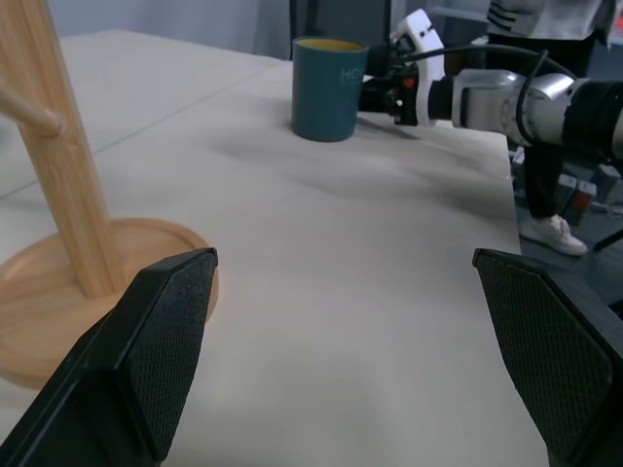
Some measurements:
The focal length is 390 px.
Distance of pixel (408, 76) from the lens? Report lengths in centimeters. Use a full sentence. Pixel (408, 76) is at a depth of 43.4 cm.
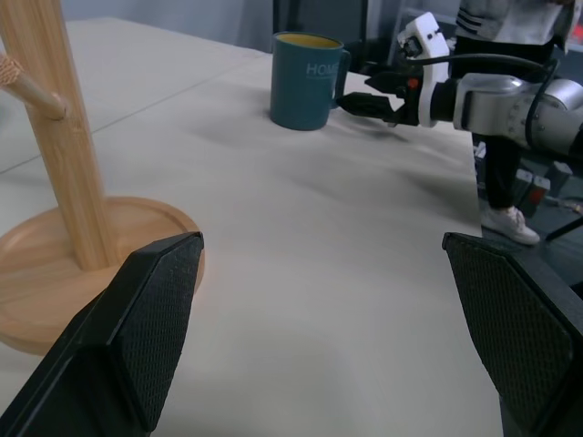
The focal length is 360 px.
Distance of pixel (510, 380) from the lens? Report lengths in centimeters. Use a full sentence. Pixel (510, 380) is at a depth of 7.1 cm.
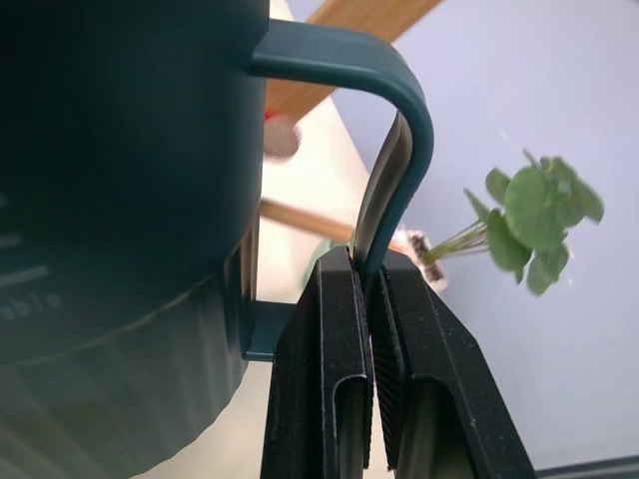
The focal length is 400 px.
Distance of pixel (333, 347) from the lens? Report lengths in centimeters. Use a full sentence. Pixel (333, 347) is at a depth of 6.2 cm.
